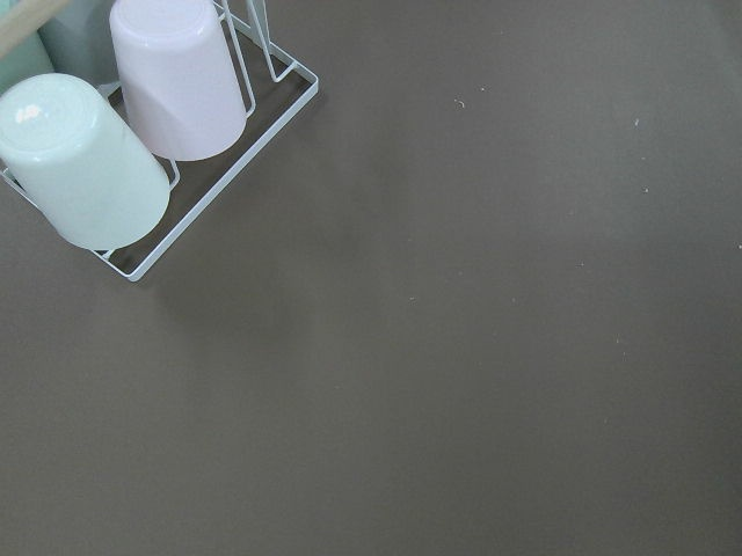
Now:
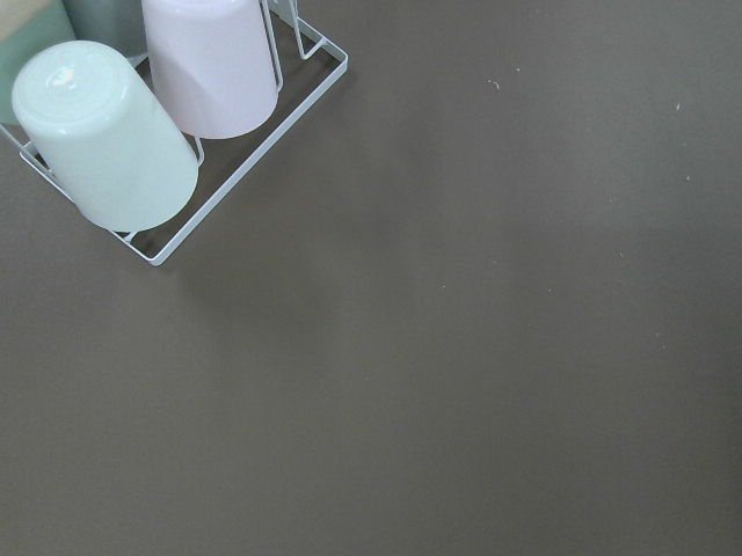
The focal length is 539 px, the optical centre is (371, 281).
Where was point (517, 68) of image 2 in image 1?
[482, 88]
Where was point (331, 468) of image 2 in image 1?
[302, 474]
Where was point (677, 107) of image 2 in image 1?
[636, 123]
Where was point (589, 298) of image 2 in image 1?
[551, 306]
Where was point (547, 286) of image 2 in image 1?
[511, 296]
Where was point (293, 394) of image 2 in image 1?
[266, 403]
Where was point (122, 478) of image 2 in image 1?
[100, 487]
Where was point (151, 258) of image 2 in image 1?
[128, 275]
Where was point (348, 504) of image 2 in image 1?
[319, 508]
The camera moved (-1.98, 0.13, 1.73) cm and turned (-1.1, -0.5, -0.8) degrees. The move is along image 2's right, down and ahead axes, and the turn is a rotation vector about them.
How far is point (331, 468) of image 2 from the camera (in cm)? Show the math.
Same point in image 1: (302, 474)
Lens distortion: small
Corrected for the turn = (302, 474) rotated by (1.1, 0.5, 0.8) degrees = (305, 461)
Parallax in x = 305 - 331 = -26 px
Pixels from centre = 305 - 371 = -66 px
Depth = (focal length · move right - pixels from centre · move ahead) / parallax = (539 · (-1.98) - (-66) · 1.73) / (-26) = (-1067.22 - (-114.18)) / (-26) = -953.04 / (-26) = 36.7 cm
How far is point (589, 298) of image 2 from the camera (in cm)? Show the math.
Same point in image 1: (551, 306)
Lens distortion: small
Corrected for the turn = (551, 306) rotated by (1.1, 0.5, 0.8) degrees = (556, 298)
Parallax in x = 556 - 589 = -33 px
Pixels from centre = 556 - 371 = 185 px
Depth = (focal length · move right - pixels from centre · move ahead) / parallax = (539 · (-1.98) - 185 · 1.73) / (-33) = (-1067.22 - 320.05) / (-33) = -1387.27 / (-33) = 42.0 cm
